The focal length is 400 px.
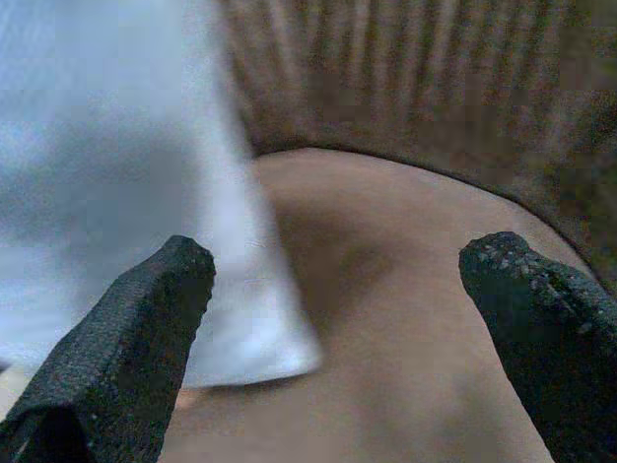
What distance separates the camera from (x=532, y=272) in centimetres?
7.6

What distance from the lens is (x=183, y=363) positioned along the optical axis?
0.085 meters

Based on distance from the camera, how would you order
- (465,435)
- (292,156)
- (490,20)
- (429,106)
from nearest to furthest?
(465,435) < (490,20) < (429,106) < (292,156)

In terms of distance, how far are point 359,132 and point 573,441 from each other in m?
0.514

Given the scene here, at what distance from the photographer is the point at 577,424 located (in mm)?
66

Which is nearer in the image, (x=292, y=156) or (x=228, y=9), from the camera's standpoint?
(x=228, y=9)

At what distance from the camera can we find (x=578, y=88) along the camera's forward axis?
1.310 ft

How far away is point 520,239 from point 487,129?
17.09 inches

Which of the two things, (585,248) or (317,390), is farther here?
(585,248)

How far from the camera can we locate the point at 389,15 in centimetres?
44.8

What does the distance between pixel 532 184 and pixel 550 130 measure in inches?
2.96

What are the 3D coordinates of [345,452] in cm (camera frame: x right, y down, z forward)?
(3.1, 18.6, 33.3)

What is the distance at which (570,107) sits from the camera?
0.411 m

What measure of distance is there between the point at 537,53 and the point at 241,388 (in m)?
0.445

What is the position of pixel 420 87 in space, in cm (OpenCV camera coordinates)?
(13.6, -17.5, 47.7)

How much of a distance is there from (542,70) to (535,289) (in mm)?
430

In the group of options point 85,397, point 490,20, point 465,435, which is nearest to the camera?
point 85,397

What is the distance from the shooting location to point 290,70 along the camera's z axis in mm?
507

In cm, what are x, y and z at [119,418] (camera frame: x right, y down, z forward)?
(-2.9, 2.9, 6.2)

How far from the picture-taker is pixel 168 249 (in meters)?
0.097

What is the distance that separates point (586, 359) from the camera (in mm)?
63

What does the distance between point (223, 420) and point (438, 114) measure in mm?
415

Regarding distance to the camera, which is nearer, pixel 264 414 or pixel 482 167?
pixel 264 414
